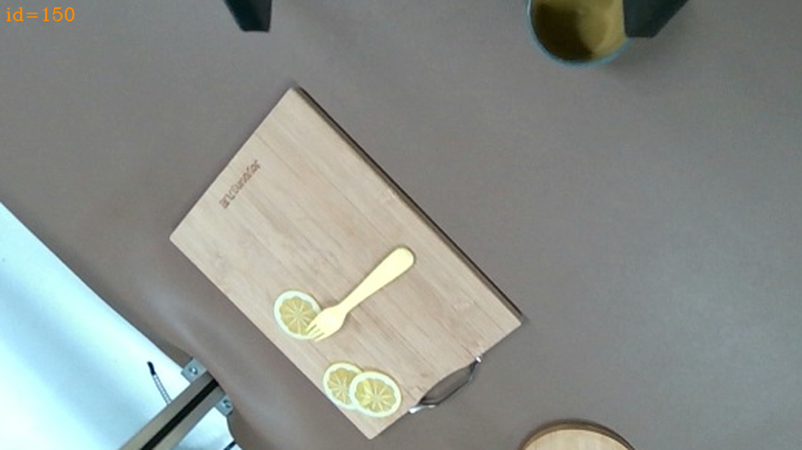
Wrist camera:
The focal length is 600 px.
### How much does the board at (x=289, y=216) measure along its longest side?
Somewhere around 34.9 cm.

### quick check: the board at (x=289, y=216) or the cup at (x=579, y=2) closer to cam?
It looks like the cup is nearer.

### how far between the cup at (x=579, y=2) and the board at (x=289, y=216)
roughly 34.8 cm

